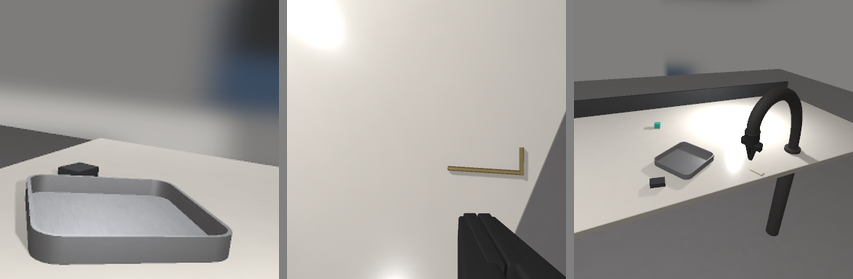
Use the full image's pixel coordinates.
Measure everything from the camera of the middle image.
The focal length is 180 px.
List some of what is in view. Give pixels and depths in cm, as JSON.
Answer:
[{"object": "hex key", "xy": [493, 170], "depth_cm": 16.9}]

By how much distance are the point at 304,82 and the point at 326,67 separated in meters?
0.03

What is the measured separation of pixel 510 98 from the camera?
179mm

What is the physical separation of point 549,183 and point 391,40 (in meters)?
0.90

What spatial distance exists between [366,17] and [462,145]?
166 mm

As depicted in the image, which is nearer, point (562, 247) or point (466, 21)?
point (466, 21)

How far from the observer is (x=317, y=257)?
169 millimetres

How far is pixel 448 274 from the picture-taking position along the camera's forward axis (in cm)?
16.6

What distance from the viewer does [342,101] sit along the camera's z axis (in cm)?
18.2

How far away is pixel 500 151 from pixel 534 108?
0.169 ft

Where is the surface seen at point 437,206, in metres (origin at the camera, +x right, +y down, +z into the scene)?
(0.010, 0.062, 0.171)

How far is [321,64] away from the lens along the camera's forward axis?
18.6 centimetres

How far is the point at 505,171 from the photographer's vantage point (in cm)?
16.9

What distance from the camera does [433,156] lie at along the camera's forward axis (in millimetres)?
175

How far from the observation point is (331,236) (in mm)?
170

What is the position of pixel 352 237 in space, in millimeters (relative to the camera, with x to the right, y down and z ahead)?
(-70, 93, 170)
